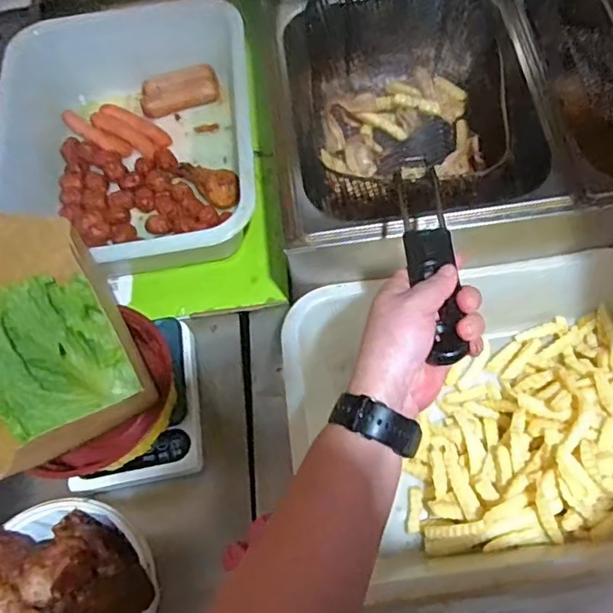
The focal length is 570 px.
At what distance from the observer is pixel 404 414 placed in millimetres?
346

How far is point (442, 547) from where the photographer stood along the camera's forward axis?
49.5cm

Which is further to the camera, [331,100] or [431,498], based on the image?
[331,100]

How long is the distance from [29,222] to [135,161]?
270mm

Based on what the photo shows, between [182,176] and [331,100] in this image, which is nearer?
[331,100]

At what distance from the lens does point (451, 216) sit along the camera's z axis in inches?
21.70

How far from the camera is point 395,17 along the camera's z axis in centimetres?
66.7

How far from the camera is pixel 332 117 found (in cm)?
63.9

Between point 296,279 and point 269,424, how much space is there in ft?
0.546

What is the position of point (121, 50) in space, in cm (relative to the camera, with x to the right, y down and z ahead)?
(-24.6, -34.4, 85.6)

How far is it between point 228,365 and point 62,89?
452 millimetres

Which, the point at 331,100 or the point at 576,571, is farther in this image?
the point at 331,100

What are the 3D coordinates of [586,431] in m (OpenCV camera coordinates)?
(0.265, 0.119, 0.496)

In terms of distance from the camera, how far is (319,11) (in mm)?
672

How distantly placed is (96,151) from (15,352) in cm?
34.6

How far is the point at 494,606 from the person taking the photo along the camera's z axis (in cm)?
48.8

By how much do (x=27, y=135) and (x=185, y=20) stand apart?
277 millimetres

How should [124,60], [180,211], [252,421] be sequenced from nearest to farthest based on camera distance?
[252,421]
[180,211]
[124,60]

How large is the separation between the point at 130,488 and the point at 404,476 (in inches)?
11.16

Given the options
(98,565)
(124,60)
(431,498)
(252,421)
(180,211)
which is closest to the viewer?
(98,565)

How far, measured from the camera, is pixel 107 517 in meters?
0.508

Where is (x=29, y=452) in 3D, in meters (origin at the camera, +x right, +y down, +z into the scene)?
(-0.214, 0.118, 0.459)

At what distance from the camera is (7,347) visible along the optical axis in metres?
0.556
